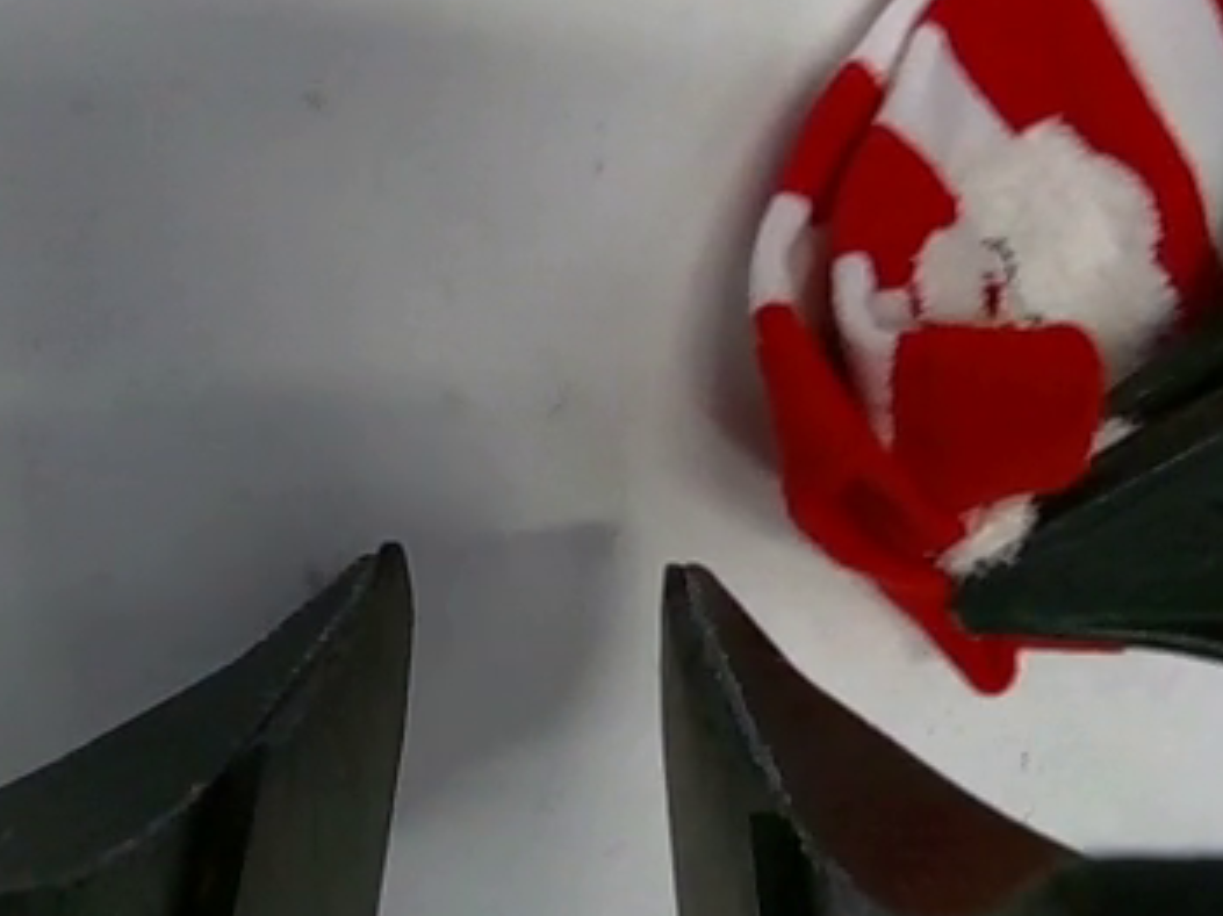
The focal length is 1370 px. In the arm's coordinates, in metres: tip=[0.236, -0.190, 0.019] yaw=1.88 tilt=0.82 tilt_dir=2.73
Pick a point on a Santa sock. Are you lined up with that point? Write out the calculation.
Santa sock: at (1081, 123)
Where the gripper would land if lowered straight down: (470, 551)
Offset right in the image: about 0.084 m
Offset up in the image: about 0.047 m
Image right, in the arm's axes = (cos(yaw), sin(yaw)) = (cos(1.88), sin(1.88)) = (-0.304, 0.953)
Image up, in the arm's axes = (-sin(yaw), cos(yaw)) = (-0.953, -0.304)
Move = offset right * image right + offset up * image up = 0.084 * (-0.304, 0.953) + 0.047 * (-0.953, -0.304) = (-0.070, 0.066) m
Goal = tip + move = (0.236, -0.190) + (-0.070, 0.066) = (0.166, -0.124) m
Distance to move = sqrt((-0.070)^2 + 0.066^2) = 0.096 m
Lined up (within 0.02 m)? 0.096 >= 0.02, so no
